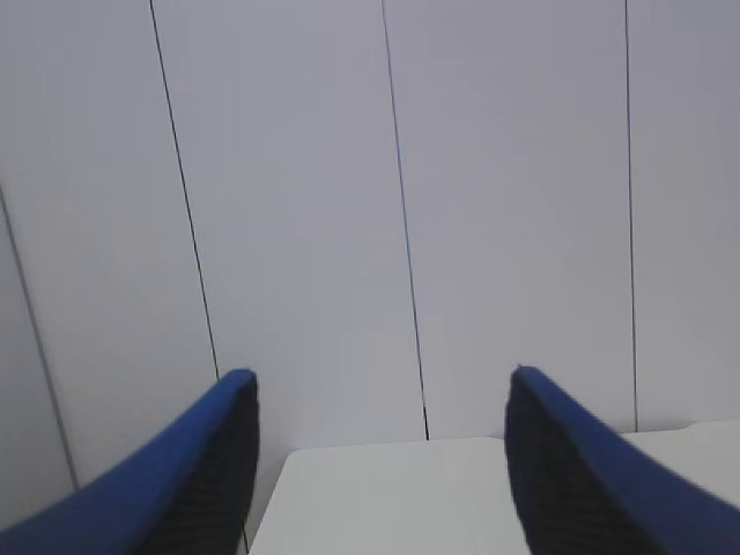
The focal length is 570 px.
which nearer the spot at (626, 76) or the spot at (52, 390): The spot at (626, 76).
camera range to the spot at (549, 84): 98.1 cm.
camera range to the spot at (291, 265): 108.2 cm.
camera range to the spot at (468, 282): 107.2 cm.
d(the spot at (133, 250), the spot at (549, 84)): 81.7 cm.
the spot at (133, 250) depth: 108.9 cm.
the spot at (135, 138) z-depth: 103.8 cm.
